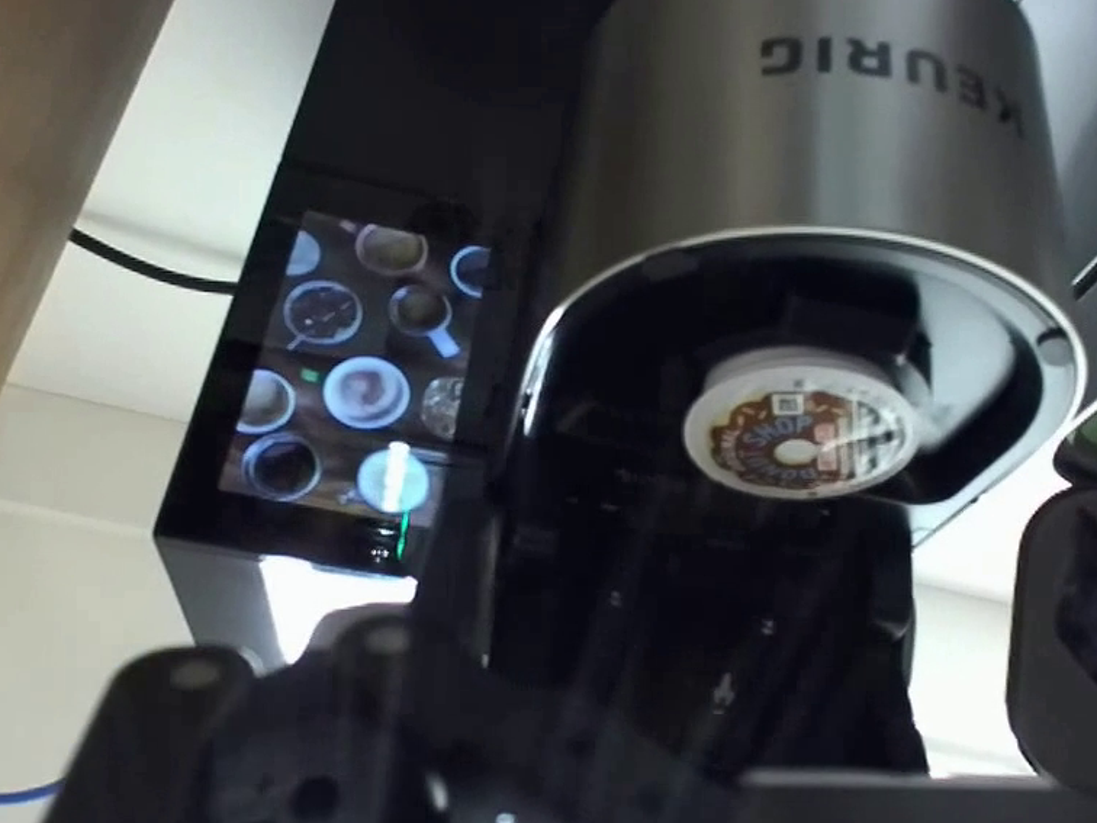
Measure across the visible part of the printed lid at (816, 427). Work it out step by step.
Real span ≈ 5.0 cm
Edge pixels: (689, 409), (919, 442)
Span in pixels = sqrt((919 - 689)^2 + (442 - 409)^2) = 232 px
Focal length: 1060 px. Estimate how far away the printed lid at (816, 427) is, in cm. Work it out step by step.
Distance from the camera = focal length * real span / span in pixels = 1060 * 5.0 / 232 = 22.8 cm
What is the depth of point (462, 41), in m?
0.36
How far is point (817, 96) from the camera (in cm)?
20.6
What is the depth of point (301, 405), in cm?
28.4
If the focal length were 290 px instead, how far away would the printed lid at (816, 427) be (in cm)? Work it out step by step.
Distance from the camera = focal length * real span / span in pixels = 290 * 5.0 / 232 = 6.2 cm
